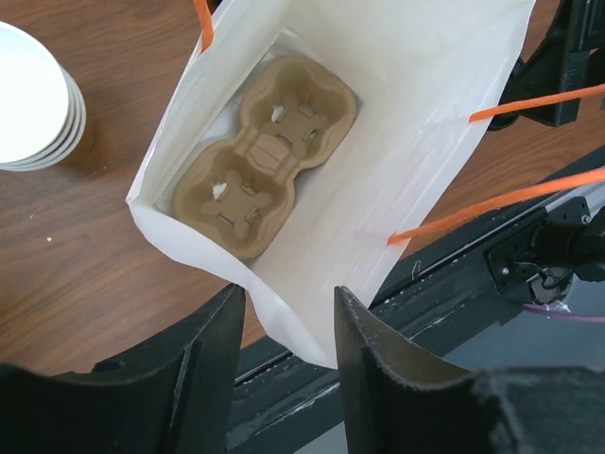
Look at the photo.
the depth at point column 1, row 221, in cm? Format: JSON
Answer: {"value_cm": 33.9}
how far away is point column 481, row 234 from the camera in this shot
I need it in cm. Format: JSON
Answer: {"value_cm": 51.5}
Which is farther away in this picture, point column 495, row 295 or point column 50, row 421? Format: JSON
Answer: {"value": "point column 495, row 295"}
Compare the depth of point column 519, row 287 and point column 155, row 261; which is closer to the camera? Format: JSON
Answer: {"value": "point column 155, row 261"}
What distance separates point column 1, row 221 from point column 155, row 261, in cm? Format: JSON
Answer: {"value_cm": 14.0}
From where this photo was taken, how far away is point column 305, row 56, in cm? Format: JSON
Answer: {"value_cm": 36.7}
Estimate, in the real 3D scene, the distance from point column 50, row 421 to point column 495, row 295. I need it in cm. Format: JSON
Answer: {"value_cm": 56.9}
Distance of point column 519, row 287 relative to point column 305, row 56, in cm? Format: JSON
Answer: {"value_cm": 43.4}
